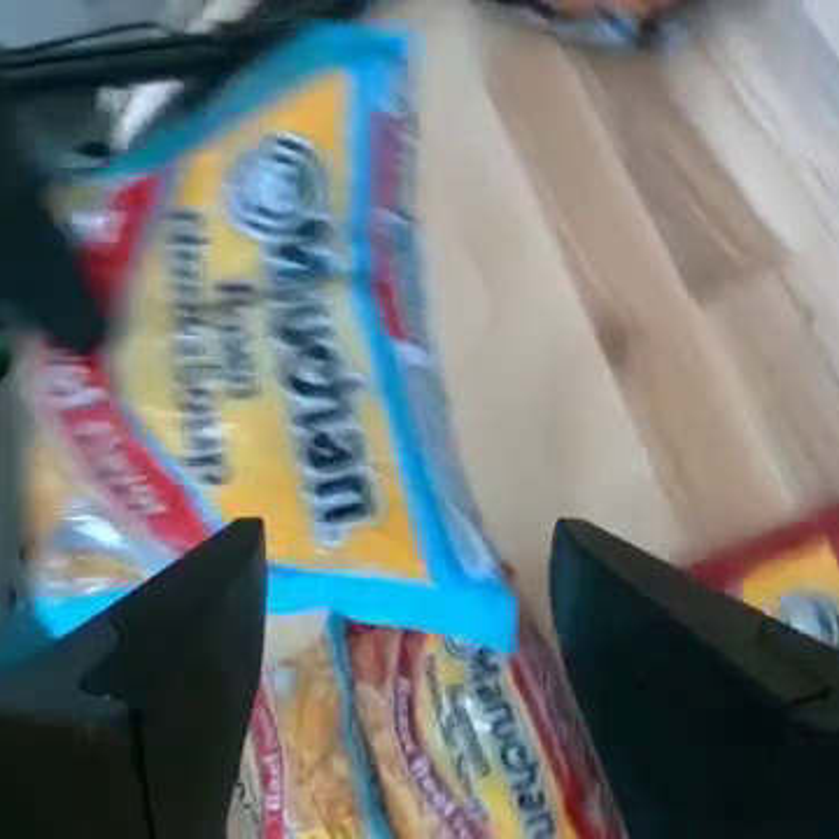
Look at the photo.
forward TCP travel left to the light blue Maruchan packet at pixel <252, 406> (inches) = 2
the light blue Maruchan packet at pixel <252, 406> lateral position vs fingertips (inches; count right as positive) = -1
